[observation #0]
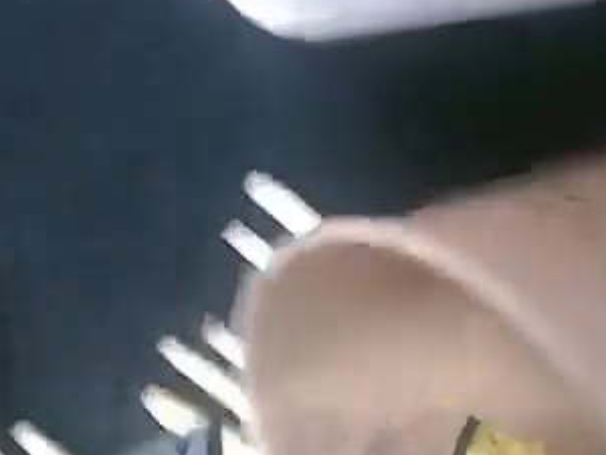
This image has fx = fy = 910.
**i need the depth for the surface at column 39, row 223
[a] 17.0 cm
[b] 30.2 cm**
[a] 17.0 cm

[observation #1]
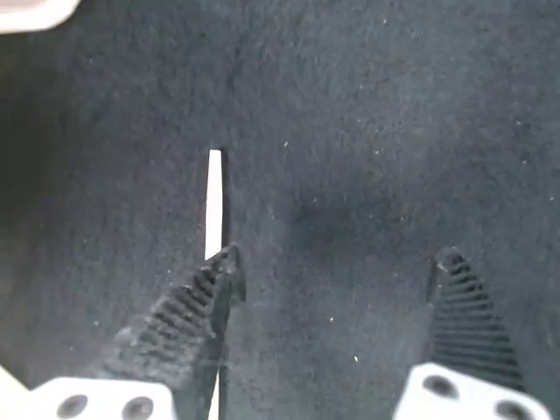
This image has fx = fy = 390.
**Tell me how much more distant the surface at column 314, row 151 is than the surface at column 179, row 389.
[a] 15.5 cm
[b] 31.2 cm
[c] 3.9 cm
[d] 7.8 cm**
[d] 7.8 cm

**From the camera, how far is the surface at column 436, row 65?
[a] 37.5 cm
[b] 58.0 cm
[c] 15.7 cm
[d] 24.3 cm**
[c] 15.7 cm

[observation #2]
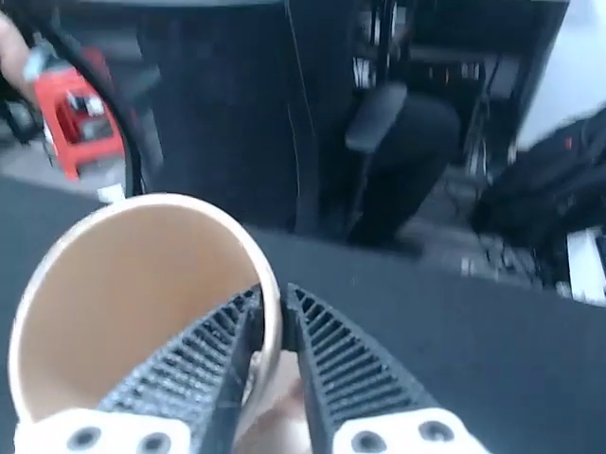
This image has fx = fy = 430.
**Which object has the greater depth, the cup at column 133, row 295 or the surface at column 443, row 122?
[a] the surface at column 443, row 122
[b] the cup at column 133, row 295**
[a] the surface at column 443, row 122

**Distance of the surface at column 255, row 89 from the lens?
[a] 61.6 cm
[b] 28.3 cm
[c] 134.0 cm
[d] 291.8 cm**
[a] 61.6 cm

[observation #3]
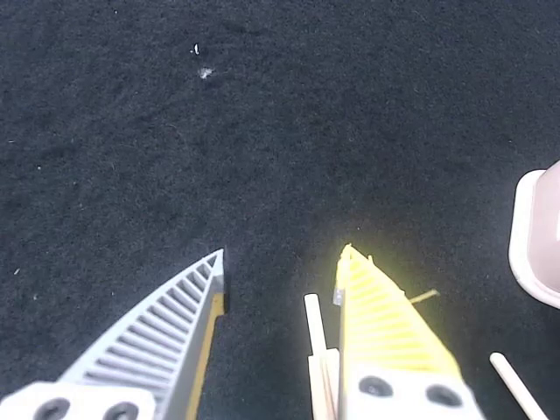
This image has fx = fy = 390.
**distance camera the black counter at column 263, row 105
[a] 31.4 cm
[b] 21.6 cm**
[b] 21.6 cm

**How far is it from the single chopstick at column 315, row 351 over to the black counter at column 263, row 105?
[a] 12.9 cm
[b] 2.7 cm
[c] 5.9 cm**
[a] 12.9 cm

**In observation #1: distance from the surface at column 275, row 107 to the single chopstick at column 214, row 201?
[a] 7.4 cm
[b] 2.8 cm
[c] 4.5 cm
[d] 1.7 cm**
[c] 4.5 cm

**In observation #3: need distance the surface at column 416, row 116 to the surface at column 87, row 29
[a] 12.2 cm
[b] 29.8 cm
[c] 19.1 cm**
[c] 19.1 cm

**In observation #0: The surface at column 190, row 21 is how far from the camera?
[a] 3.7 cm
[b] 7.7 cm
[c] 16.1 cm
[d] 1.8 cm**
[c] 16.1 cm

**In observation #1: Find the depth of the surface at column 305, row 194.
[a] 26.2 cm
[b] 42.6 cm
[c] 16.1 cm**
[c] 16.1 cm

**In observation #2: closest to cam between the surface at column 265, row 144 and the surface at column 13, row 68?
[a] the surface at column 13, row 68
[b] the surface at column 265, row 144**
[b] the surface at column 265, row 144

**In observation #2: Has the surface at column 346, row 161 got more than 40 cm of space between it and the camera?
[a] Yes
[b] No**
[a] Yes

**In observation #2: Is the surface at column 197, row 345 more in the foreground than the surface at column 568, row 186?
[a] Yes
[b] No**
[a] Yes

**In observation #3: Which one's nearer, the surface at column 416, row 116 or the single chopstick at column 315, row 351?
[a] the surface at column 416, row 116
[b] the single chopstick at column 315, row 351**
[b] the single chopstick at column 315, row 351

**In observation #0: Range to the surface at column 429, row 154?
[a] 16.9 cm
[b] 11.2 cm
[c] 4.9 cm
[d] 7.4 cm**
[a] 16.9 cm

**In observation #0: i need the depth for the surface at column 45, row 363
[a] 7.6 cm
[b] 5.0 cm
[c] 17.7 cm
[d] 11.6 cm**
[c] 17.7 cm

